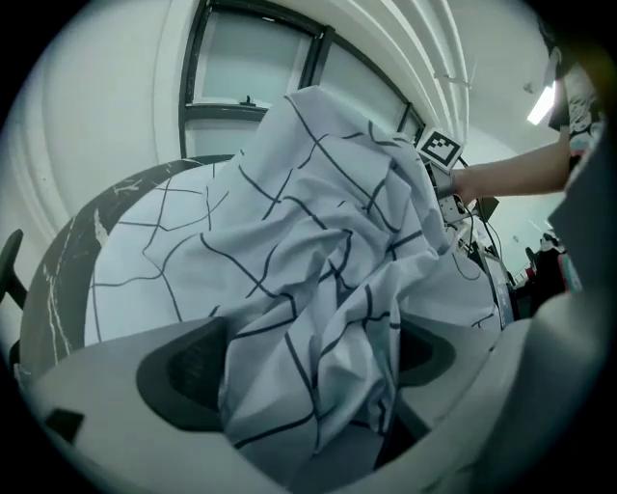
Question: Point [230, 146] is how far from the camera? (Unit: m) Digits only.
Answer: 0.887

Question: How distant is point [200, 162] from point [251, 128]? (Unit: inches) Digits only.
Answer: 32.6

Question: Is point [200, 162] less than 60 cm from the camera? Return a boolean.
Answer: True

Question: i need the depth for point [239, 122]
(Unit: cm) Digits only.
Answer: 79.6

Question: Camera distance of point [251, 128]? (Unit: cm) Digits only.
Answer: 87.6

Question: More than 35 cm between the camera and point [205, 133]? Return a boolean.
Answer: True

